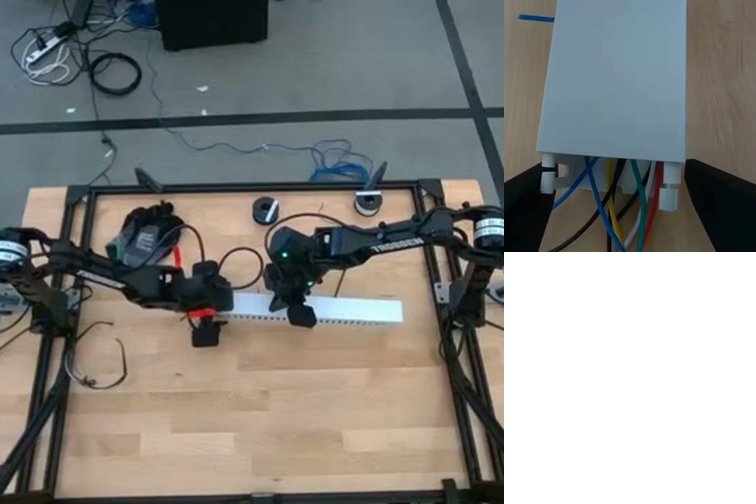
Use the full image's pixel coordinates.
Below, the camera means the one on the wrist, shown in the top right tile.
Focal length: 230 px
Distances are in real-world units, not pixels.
<question>Between pixel 601,123 and pixel 576,108, how far is it? Roughly is fine.</question>
<answer>0.01 m</answer>
<question>Let me know the depth of pixel 580,49. Roughly is fine.</question>
<answer>0.08 m</answer>
<question>If I'm looking through this camera, how far away is pixel 590,26? Roughly is fine.</question>
<answer>0.08 m</answer>
<question>Compute the depth of pixel 606,125 in camera coordinates. Roughly is fine.</question>
<answer>0.07 m</answer>
<question>is pixel 576,108 closer than 0.04 m to the camera</question>
<answer>no</answer>
<question>Need depth of pixel 601,123 from the camera. Roughly is fine.</question>
<answer>0.07 m</answer>
